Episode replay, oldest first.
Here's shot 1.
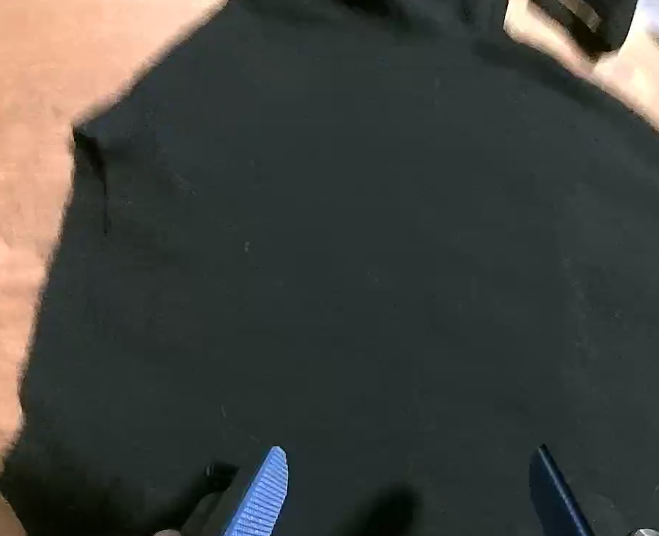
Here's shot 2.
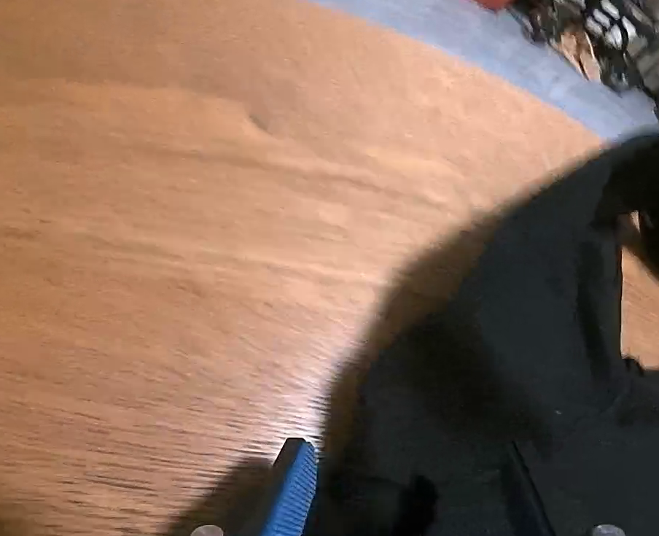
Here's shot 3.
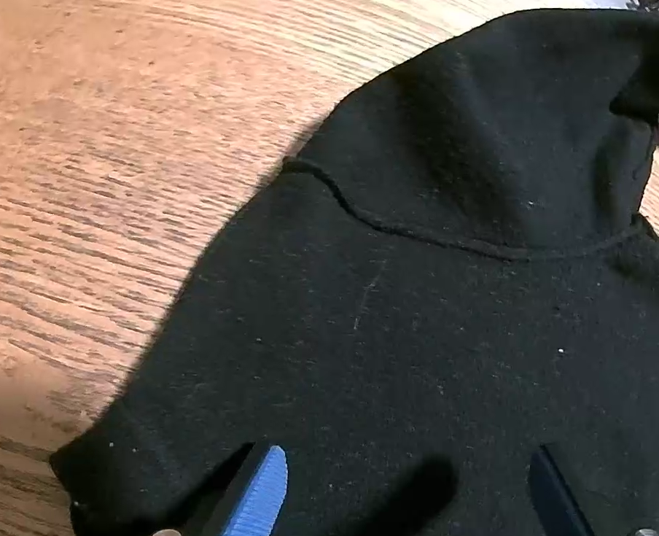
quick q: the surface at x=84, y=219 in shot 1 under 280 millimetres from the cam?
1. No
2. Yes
2
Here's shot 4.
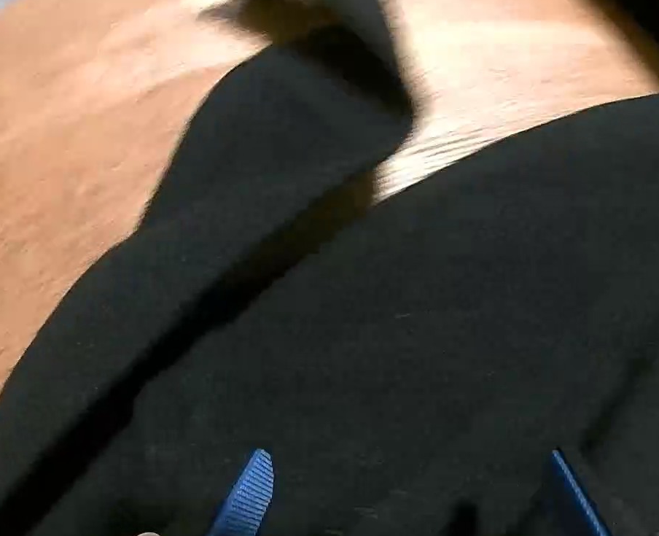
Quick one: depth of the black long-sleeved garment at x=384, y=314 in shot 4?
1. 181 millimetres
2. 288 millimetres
1
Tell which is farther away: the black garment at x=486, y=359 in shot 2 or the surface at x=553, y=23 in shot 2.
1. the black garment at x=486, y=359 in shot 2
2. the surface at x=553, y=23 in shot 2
2
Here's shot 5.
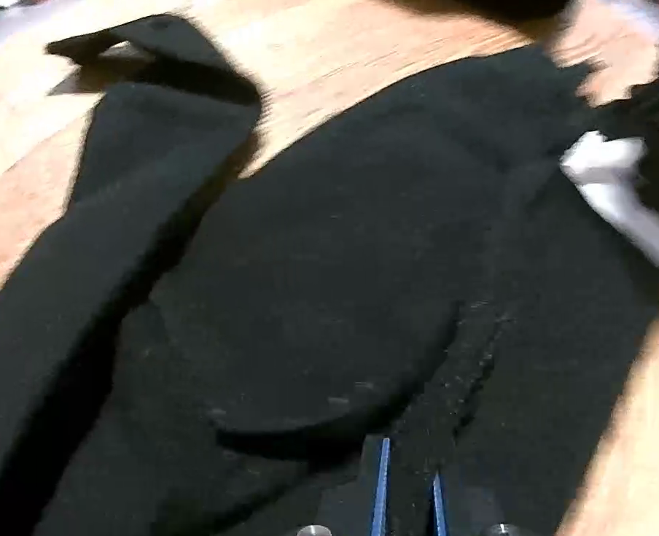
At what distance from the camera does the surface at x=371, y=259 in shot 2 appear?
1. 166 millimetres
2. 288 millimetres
1
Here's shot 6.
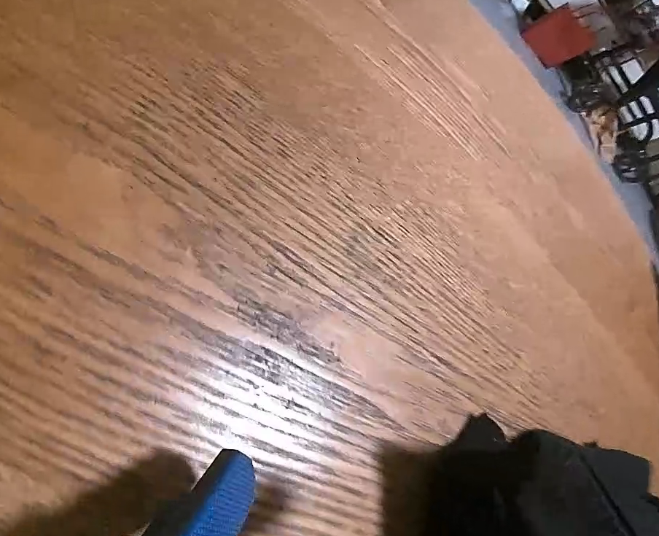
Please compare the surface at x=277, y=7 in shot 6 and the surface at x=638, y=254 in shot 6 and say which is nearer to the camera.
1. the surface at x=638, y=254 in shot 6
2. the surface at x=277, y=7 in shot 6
2
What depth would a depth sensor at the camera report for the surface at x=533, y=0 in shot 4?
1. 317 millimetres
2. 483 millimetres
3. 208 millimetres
1
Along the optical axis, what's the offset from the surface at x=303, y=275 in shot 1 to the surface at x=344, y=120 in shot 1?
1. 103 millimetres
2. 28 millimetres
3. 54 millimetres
2
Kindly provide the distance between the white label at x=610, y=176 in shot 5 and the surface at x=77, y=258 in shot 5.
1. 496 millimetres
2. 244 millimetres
2
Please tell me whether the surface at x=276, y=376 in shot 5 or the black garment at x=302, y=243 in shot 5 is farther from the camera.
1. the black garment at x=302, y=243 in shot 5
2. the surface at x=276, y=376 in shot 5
1
